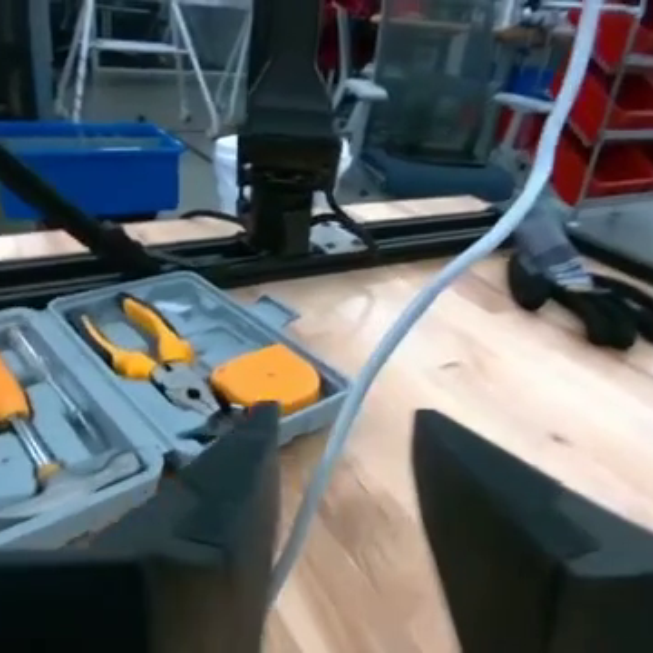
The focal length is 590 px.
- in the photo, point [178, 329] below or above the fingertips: Above
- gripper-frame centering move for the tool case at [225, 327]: Left 6 centimeters / down 9 centimeters
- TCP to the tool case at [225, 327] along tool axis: 30 centimeters
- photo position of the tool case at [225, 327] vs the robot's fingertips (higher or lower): Higher
